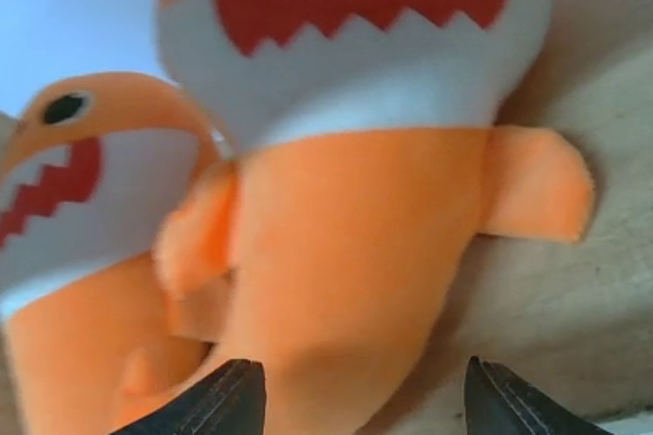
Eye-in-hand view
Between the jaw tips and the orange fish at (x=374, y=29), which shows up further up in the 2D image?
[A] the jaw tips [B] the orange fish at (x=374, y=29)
[B]
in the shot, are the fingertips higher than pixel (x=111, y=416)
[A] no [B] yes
[B]
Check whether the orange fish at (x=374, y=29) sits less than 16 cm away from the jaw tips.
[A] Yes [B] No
[A]
